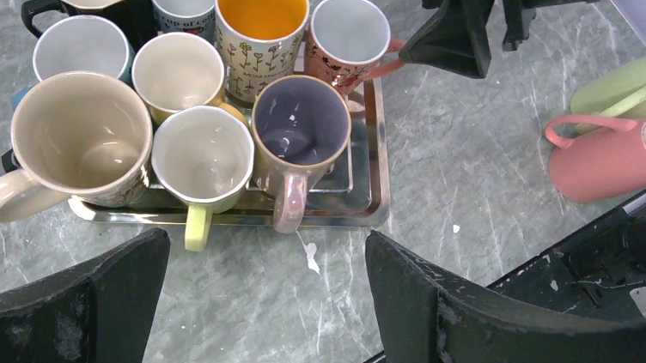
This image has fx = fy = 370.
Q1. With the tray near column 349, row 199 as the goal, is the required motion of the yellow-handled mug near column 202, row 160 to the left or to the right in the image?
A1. right

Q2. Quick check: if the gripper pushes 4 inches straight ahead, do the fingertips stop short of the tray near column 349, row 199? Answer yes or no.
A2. yes

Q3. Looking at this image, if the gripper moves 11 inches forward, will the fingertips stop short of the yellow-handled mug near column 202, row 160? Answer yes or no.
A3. no

